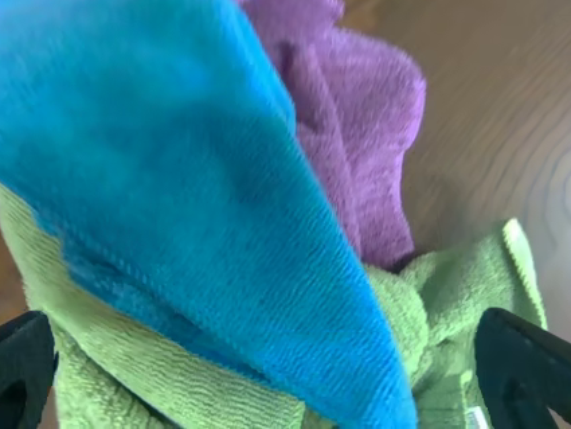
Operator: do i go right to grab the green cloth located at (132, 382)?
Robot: no
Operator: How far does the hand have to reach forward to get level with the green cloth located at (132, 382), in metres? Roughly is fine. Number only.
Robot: 0.04
